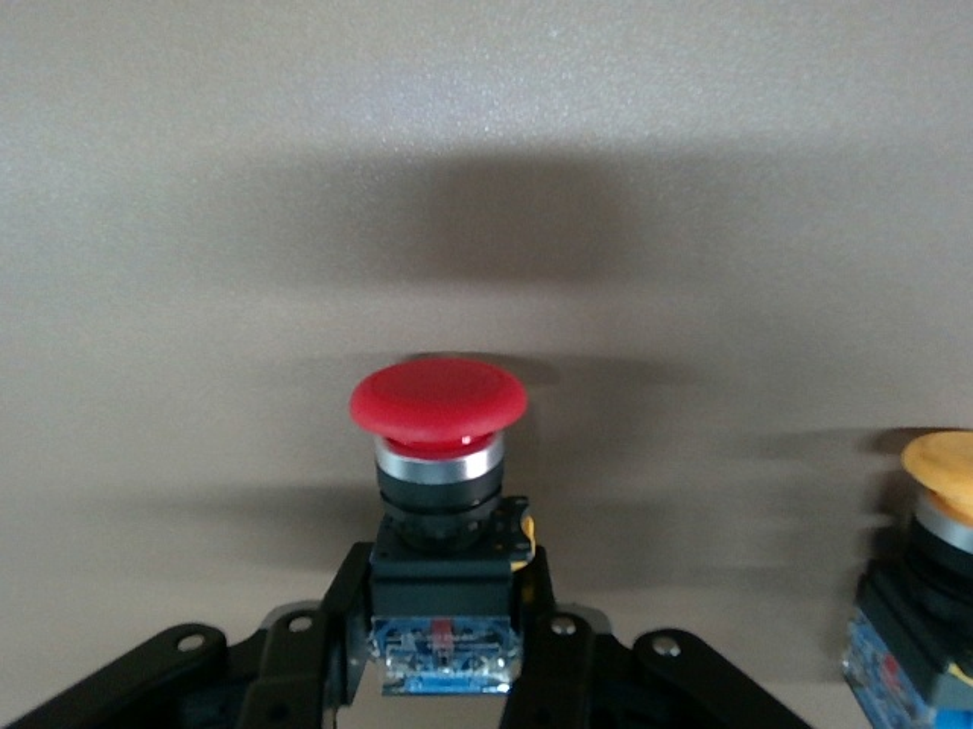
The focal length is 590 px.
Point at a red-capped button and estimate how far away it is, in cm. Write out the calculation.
Position in the image: (434, 406)
Edges: (360, 425), (522, 384)
Size in the image = sqrt((522 - 360)^2 + (425 - 384)^2) = 167 px
True size ≈ 3.8 cm
Distance from the camera = focal length * true size / size in the image = 590 * 3.8 / 167 = 13.4 cm
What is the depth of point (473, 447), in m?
0.128
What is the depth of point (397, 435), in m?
0.123
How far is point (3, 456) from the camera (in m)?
0.178
